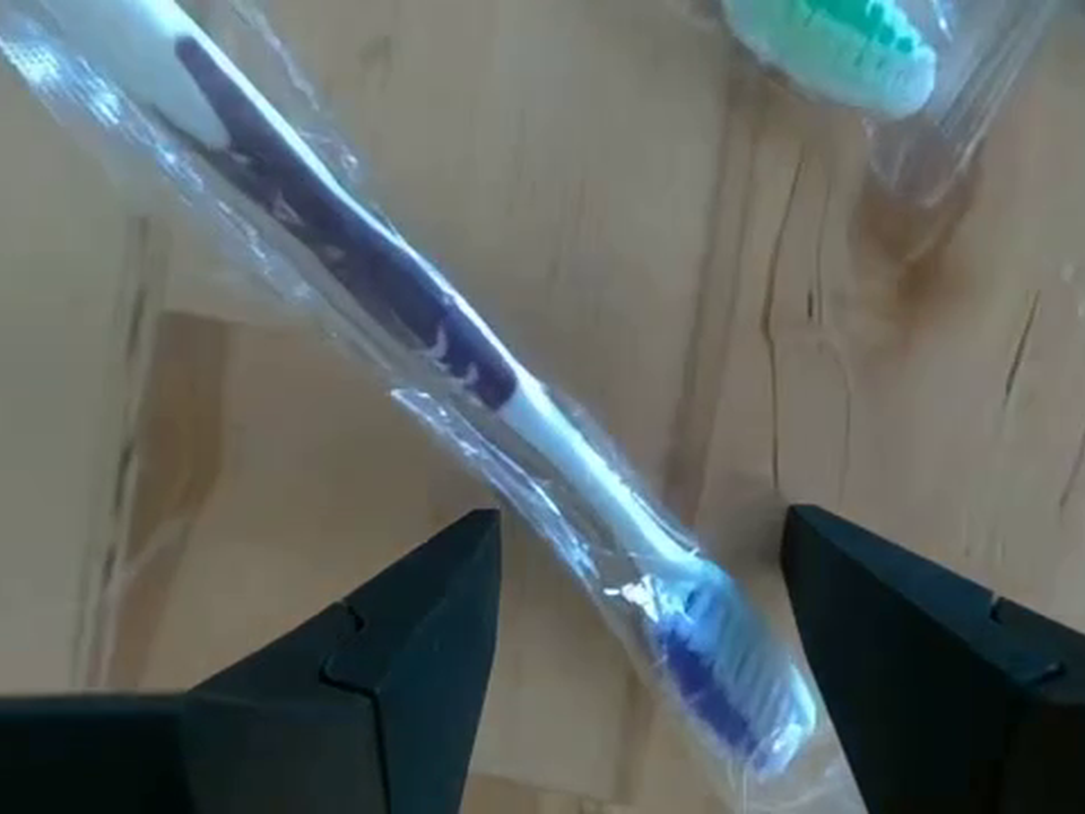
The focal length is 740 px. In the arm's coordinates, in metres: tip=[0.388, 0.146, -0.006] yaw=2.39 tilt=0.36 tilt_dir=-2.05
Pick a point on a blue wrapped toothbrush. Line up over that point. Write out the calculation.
Blue wrapped toothbrush: pixel (459, 360)
Spot straight below the gripper: (657, 531)
Gap right in the image ≈ -0.028 m
Gap up in the image ≈ 0.026 m
Image right, in the arm's axes = (cos(yaw), sin(yaw)) = (cos(2.39), sin(2.39)) = (-0.731, 0.683)
Image up, in the arm's axes = (-sin(yaw), cos(yaw)) = (-0.683, -0.731)
Move = gap right · image right + gap up · image up = -0.028 · (-0.731, 0.683) + 0.026 · (-0.683, -0.731) = (0.003, -0.038) m
New position = tip + move = (0.388, 0.146) + (0.003, -0.038) = (0.391, 0.108) m
Length of the move = √(0.003² + (-0.038)²) = 0.038 m
Lined up before moving (within 0.02 m)? 0.038 ≥ 0.02, so no
